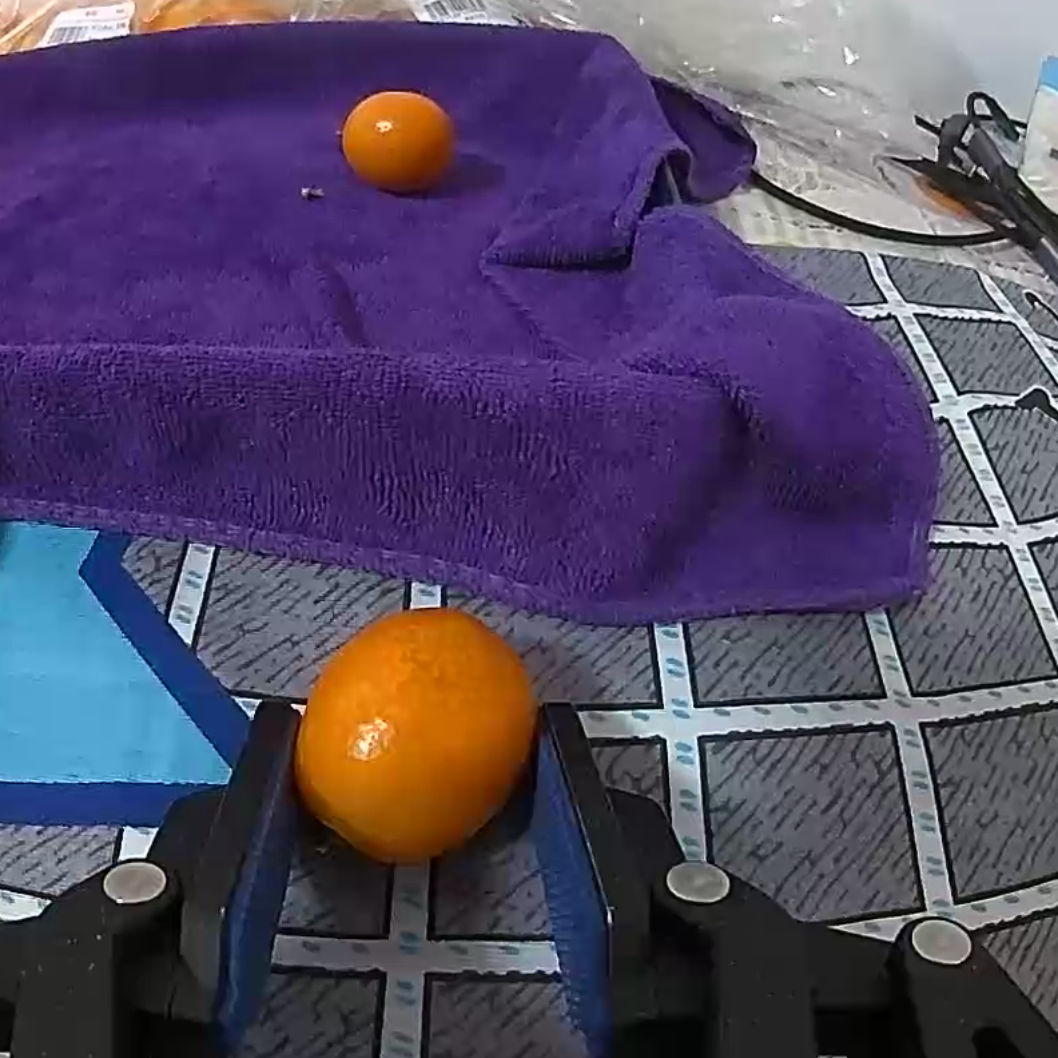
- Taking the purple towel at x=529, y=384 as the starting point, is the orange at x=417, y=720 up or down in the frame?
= down
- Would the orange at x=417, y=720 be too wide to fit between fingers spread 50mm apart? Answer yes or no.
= No.
